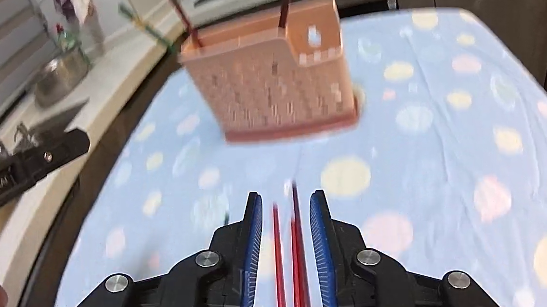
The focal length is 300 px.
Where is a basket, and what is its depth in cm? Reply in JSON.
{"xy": [270, 81], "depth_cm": 32.8}
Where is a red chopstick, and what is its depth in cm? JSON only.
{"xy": [187, 25], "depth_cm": 35.6}
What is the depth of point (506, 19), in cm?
74.7
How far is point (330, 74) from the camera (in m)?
0.316
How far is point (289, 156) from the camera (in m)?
0.361
